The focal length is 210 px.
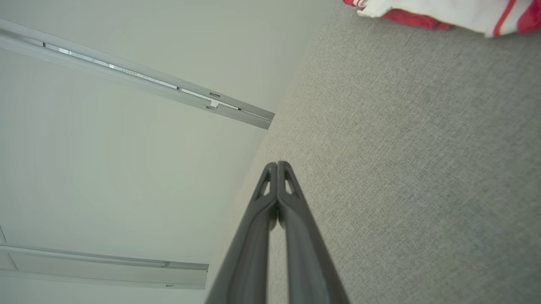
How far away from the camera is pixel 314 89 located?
0.31m

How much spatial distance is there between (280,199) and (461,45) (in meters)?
0.17

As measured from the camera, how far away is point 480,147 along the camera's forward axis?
11.7cm

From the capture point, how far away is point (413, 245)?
0.450 ft

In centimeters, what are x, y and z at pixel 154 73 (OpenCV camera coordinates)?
(-34.9, -23.5, 62.9)

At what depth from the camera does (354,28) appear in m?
0.26

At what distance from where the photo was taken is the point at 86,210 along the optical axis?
797 millimetres

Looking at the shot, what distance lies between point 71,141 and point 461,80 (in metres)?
0.95

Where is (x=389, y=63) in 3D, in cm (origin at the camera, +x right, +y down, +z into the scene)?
(11.2, -8.1, 19.2)

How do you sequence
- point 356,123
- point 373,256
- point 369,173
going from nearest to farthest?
1. point 373,256
2. point 369,173
3. point 356,123

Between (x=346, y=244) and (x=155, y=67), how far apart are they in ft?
2.30

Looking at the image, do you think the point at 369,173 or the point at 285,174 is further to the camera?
the point at 369,173

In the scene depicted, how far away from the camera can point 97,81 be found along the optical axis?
605 mm

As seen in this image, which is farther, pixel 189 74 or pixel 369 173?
pixel 189 74

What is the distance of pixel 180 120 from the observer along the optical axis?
720 millimetres

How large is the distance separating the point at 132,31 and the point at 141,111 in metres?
0.23

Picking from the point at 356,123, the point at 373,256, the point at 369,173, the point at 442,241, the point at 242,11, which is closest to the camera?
the point at 442,241

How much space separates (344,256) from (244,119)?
2.129 ft

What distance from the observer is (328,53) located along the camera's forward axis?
307mm

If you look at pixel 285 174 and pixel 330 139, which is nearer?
pixel 285 174

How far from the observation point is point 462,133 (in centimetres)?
12.6

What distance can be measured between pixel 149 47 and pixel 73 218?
0.75 m

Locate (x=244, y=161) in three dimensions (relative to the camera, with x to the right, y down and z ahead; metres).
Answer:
(-0.104, 0.048, 0.888)
